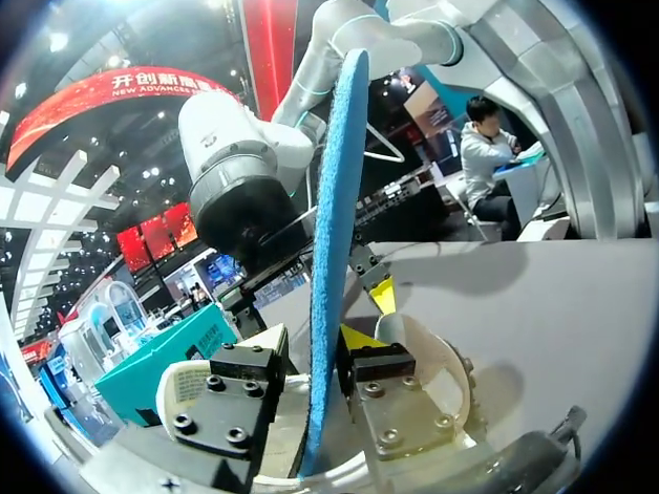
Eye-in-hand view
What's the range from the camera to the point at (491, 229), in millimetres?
1175 millimetres.
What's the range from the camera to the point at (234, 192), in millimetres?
156 millimetres.
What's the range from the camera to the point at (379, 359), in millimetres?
76 millimetres.
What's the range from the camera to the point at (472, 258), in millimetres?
330 millimetres.
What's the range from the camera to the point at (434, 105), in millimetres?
3348 millimetres.
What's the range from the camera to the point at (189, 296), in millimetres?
5107 millimetres.
